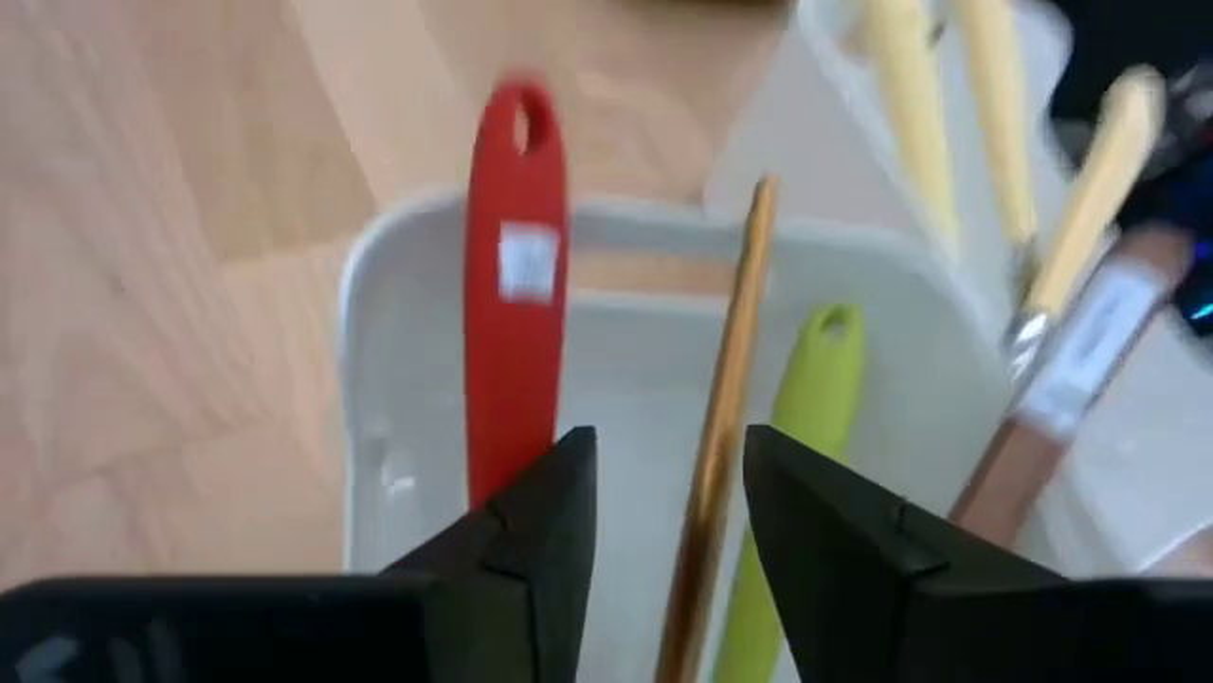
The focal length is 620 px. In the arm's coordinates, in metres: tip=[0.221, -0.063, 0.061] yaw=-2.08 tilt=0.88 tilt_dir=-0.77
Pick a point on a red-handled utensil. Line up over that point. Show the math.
Red-handled utensil: pixel (518, 285)
Spot straight below the gripper: (563, 532)
Error right in the image ≈ -0.029 m
Error up in the image ≈ 0.026 m
Image right, in the arm's axes = (cos(yaw), sin(yaw)) = (cos(-2.08), sin(-2.08)) = (-0.487, -0.873)
Image up, in the arm's axes = (-sin(yaw), cos(yaw)) = (0.873, -0.487)
Move = error right × image right + error up × image up = -0.029 × (-0.487, -0.873) + 0.026 × (0.873, -0.487) = (0.037, 0.013) m
Target = tip + move = (0.221, -0.063) + (0.037, 0.013) = (0.258, -0.050) m
Length of the move = √(0.037² + 0.013²) = 0.039 m
Lined up already (within 0.02 m)? 0.039 ≥ 0.02, so no
